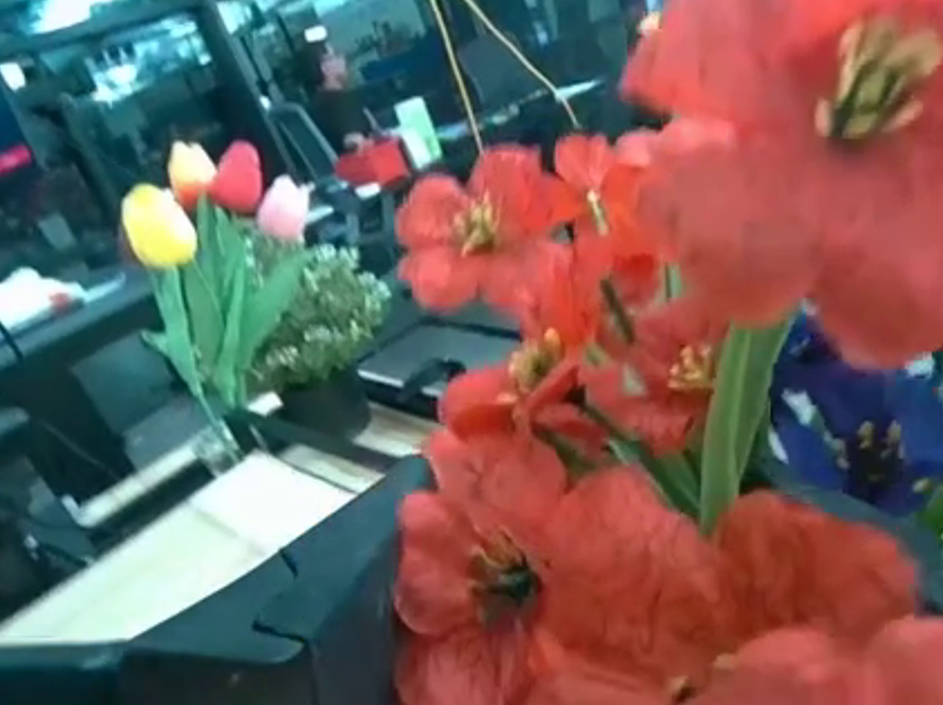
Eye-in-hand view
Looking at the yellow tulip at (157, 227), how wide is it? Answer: 0.033 m
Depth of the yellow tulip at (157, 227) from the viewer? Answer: 0.395 m
